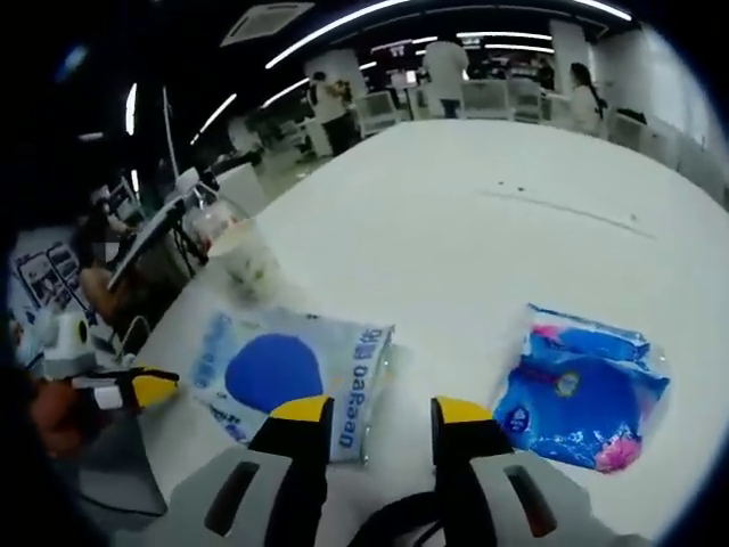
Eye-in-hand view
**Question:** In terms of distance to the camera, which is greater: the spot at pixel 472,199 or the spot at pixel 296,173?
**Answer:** spot at pixel 296,173

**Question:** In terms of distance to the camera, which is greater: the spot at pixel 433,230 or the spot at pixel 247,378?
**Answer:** spot at pixel 433,230

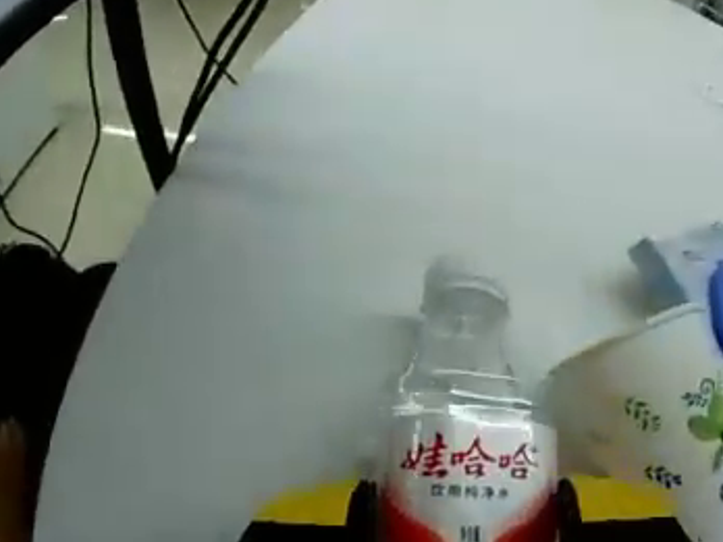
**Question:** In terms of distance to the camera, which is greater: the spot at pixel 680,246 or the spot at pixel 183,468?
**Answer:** spot at pixel 680,246

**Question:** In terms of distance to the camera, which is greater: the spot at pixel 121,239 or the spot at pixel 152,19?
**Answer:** spot at pixel 152,19

